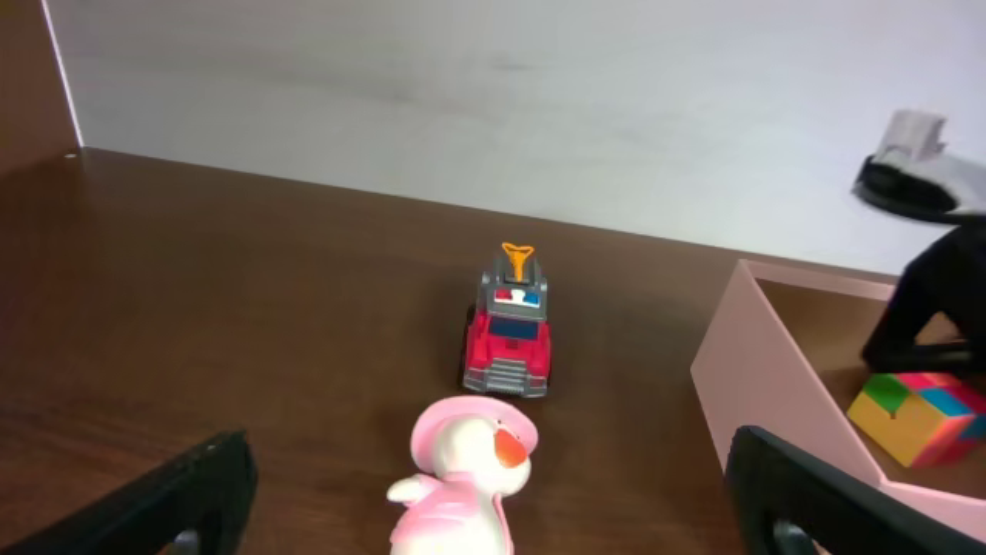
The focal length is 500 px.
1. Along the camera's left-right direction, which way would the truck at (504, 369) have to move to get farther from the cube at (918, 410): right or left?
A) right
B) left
B) left
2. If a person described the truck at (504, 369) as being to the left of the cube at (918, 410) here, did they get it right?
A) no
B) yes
B) yes
